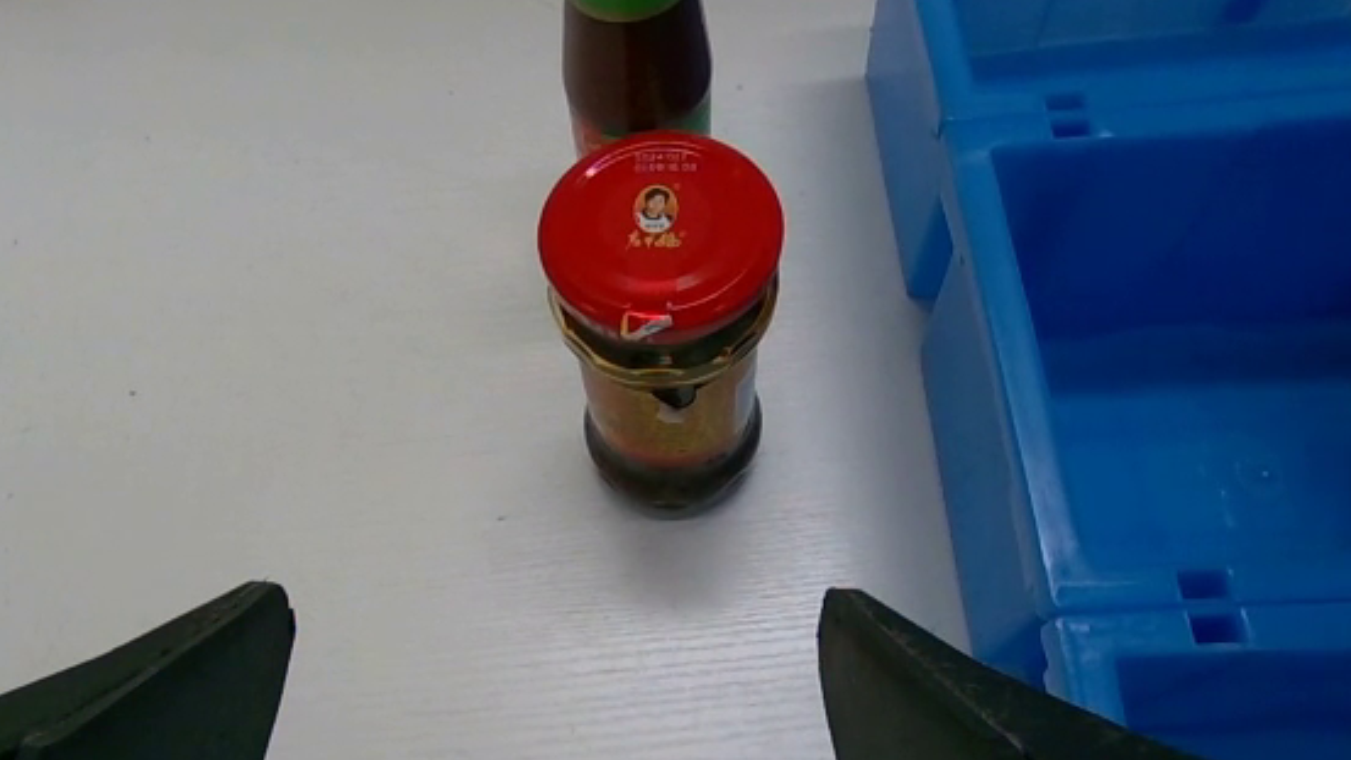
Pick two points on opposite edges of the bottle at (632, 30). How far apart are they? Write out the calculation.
True size ≈ 4.6 cm
Edge pixels: (565, 30), (704, 30)
Apparent size = 704 − 565 = 139 px
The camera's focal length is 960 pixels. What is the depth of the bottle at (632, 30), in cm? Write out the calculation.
Depth = focal length × true size ÷ apparent size = 960 × 4.6 ÷ 139 = 31.8 cm
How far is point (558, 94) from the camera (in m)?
0.458
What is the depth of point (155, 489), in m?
0.398
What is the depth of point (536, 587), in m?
0.362
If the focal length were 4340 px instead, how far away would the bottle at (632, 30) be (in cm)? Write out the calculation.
Depth = focal length × true size ÷ apparent size = 4340 × 4.6 ÷ 139 = 143.6 cm
